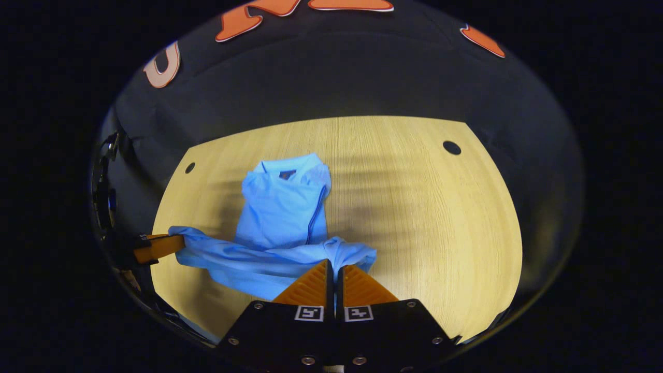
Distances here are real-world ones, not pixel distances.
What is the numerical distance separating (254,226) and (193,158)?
1.616 ft

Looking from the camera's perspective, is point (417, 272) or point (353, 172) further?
point (353, 172)

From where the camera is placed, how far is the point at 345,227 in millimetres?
274

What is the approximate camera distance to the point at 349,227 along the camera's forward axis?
272 millimetres

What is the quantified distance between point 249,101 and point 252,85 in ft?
0.200

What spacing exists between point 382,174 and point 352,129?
0.181 metres

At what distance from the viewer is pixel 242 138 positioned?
473 mm

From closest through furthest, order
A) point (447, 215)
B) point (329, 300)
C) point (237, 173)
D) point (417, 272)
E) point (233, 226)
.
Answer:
point (329, 300) < point (417, 272) < point (447, 215) < point (233, 226) < point (237, 173)

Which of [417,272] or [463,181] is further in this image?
[463,181]

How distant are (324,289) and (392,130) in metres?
0.437

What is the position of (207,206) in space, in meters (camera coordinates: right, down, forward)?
(-0.321, 0.048, 0.336)

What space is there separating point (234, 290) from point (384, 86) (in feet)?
1.958

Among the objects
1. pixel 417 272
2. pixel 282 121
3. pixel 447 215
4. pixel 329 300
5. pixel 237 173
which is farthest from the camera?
pixel 282 121

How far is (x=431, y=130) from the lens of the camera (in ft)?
1.273

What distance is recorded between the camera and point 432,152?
0.345m

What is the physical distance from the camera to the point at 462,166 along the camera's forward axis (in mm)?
309

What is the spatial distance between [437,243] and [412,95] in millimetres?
400

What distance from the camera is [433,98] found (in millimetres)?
324

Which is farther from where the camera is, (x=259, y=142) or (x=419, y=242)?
(x=259, y=142)

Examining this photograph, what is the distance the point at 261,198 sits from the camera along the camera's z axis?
1.016 feet

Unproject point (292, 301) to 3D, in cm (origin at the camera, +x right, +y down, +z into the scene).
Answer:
(-2.4, 7.7, 7.8)

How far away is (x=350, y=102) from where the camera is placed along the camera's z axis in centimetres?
38.5

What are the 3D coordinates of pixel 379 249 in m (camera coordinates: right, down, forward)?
(0.076, 0.108, 0.242)
